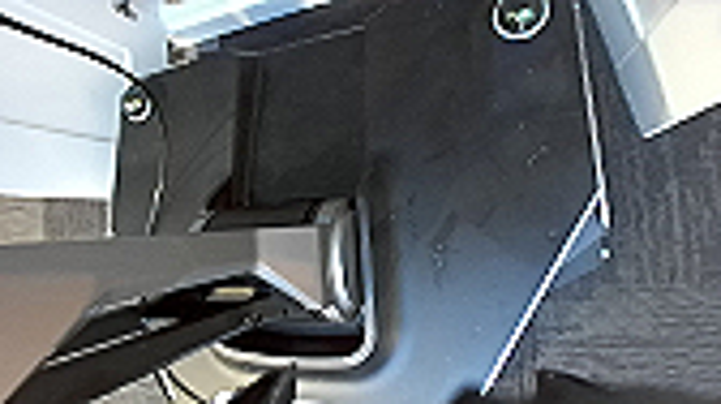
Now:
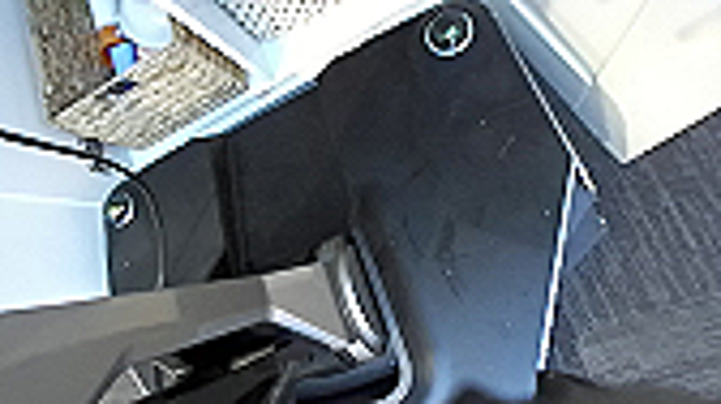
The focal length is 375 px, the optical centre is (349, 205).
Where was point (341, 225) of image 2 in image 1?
[348, 188]
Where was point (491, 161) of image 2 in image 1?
[516, 166]
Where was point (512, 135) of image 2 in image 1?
[547, 145]
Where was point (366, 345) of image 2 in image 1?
[340, 311]
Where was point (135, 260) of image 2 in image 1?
[143, 157]
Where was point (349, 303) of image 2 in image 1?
[334, 267]
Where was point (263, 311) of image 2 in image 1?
[249, 264]
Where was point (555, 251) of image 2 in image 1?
[548, 272]
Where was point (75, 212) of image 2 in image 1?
[94, 92]
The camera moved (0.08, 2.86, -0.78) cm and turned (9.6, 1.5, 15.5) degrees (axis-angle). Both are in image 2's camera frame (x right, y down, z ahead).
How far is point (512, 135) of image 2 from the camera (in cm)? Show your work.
In image 1: (547, 145)
Lens distortion: small
Corrected for the turn = (547, 145) rotated by (-9.6, -1.5, -15.5) degrees = (516, 161)
Shift in y = 161 - 135 = 26 px
Pixels from centre = 161 - 205 = -44 px
Depth = (focal length × move down - pixels from centre × move ahead) / shift = (375 × 2.86 - (-44) × (-0.78)) / 26 = (1072.5 - 34.32) / 26 = 1038.18 / 26 = 39.9 cm
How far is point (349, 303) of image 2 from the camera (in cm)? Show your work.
In image 1: (334, 267)
Lens distortion: small
Corrected for the turn = (334, 267) rotated by (-9.6, -1.5, -15.5) degrees = (350, 337)
Shift in y = 337 - 303 = 34 px
Pixels from centre = 337 - 205 = 132 px
Depth = (focal length × move down - pixels from centre × move ahead) / shift = (375 × 2.86 - 132 × (-0.78)) / 34 = (1072.5 - (-102.96)) / 34 = 1175.46 / 34 = 34.6 cm
